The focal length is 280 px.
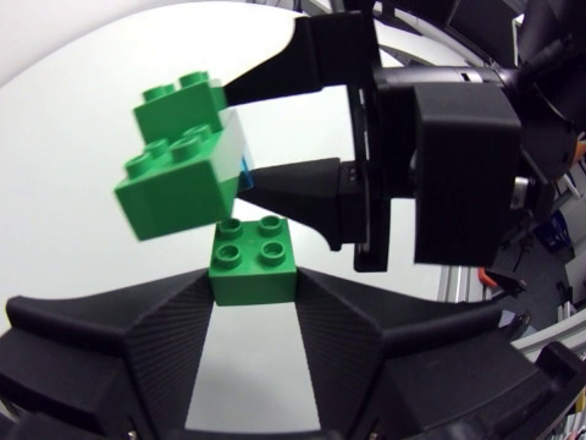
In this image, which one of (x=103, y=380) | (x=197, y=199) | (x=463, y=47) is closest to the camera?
(x=103, y=380)

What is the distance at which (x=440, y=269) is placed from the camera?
34.8cm

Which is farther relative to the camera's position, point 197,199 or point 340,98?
point 340,98

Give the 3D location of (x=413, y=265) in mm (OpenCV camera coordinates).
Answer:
(158, 61, 337)

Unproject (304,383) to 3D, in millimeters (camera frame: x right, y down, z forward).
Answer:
(16, 154, 232)

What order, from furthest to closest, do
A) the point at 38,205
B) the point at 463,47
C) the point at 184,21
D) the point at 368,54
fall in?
the point at 463,47
the point at 184,21
the point at 38,205
the point at 368,54

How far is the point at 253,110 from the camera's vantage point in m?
0.399

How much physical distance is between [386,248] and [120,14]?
83.8 centimetres

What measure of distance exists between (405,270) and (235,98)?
0.300 meters

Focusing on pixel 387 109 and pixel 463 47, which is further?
pixel 463 47

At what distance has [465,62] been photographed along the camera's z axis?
119.6 cm

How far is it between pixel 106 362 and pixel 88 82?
0.512m

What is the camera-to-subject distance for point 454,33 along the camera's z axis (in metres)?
1.104

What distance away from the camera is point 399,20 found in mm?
1129

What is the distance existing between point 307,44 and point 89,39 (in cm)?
66.0

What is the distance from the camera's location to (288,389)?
0.225m

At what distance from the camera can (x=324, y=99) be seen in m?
0.467

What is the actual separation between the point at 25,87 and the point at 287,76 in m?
0.568

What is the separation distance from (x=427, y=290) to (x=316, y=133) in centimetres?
27.5

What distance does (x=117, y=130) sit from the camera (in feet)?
1.012

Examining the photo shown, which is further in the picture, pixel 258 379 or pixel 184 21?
pixel 184 21

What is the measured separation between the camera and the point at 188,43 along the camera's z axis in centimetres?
46.6

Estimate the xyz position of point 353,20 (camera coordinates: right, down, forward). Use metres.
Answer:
(0.026, -0.075, 0.084)
